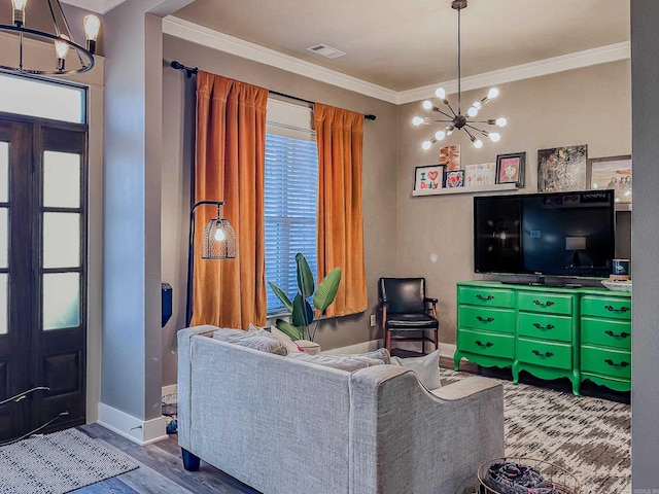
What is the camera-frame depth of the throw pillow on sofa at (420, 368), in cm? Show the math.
Edge pixels: (391, 361), (439, 361)
Actual size parallel to the image plane: about 21.2 cm
Size in pixels = 439 - 391 = 48 px
Focal length: about 540 px
Depth = focal length * actual size / size in pixels = 540 * 21.2 / 48 = 238.5 cm
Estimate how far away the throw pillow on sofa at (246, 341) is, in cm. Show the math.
Edge pixels: (213, 332), (287, 351)
Actual size parallel to the image plane: about 37.6 cm
Size in pixels = sqrt((287 - 213)^2 + (351 - 332)^2) = 76 px
Depth = focal length * actual size / size in pixels = 540 * 37.6 / 76 = 267.2 cm
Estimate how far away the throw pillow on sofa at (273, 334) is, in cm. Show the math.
Edge pixels: (251, 323), (302, 352)
Actual size parallel to the image plane: about 34.9 cm
Size in pixels = sqrt((302 - 251)^2 + (352 - 323)^2) = 59 px
Depth = focal length * actual size / size in pixels = 540 * 34.9 / 59 = 319.4 cm
